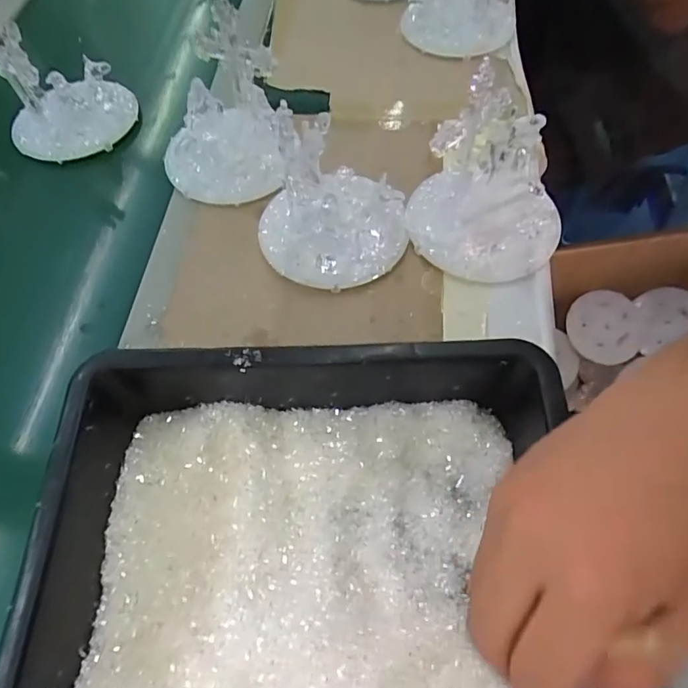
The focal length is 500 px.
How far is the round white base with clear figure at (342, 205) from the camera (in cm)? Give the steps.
Endpoints: (327, 113), (327, 290)
Real size ≈ 14.4 cm
Apparent size = 290 − 113 = 177 px
Distance from the camera = focal length × real size ÷ apparent size = 500 × 14.4 ÷ 177 = 40.7 cm
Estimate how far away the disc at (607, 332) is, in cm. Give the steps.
Endpoints: (603, 289), (603, 365)
Real size ≈ 13.5 cm
Apparent size = 365 − 289 = 76 px
Distance from the camera = focal length × real size ÷ apparent size = 500 × 13.5 ÷ 76 = 88.8 cm
